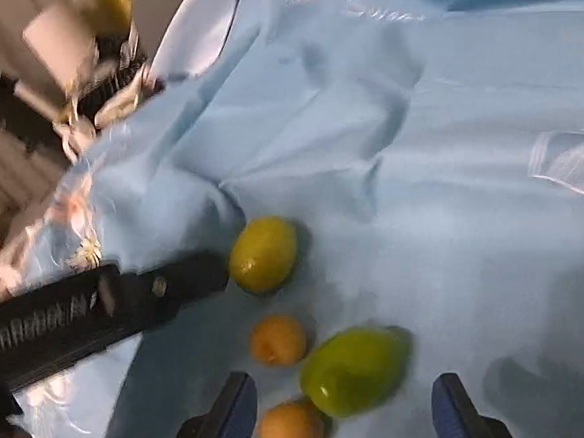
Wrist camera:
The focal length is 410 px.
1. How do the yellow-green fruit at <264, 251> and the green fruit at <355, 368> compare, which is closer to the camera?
the green fruit
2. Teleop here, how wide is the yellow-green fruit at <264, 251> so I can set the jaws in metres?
0.033m
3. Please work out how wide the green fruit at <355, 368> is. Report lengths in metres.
0.033m
